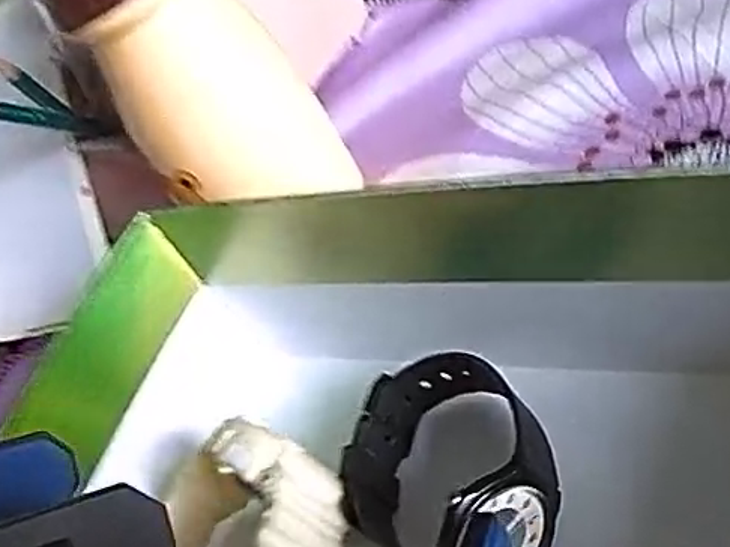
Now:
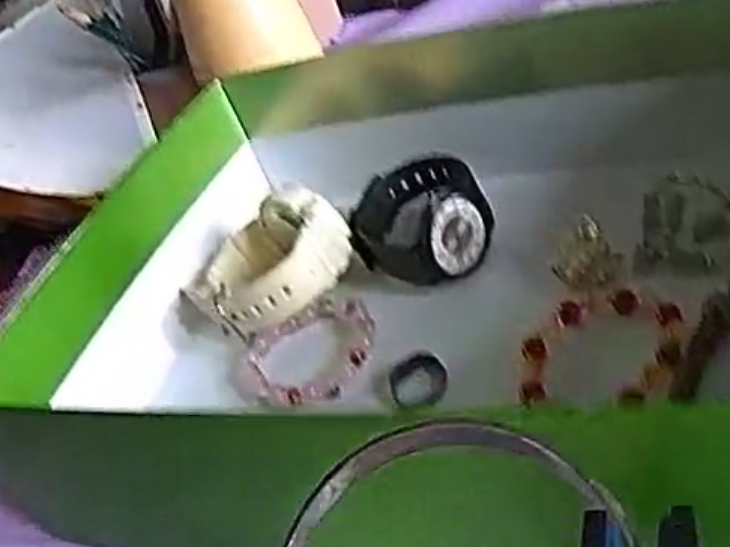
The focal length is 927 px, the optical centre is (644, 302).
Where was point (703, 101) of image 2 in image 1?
out of view
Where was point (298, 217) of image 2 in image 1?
[257, 491]
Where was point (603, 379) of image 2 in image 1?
out of view
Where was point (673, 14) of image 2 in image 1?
out of view
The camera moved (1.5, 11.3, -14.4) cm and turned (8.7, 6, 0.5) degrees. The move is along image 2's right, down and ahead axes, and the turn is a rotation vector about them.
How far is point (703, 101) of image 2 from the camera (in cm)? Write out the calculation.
In image 1: out of view, so can't triangulate
Estimated depth ≈ 35.4 cm
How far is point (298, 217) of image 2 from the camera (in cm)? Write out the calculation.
In image 1: (257, 491)
Lens distortion: too large to triangulate
Estimated depth ≈ 34.0 cm
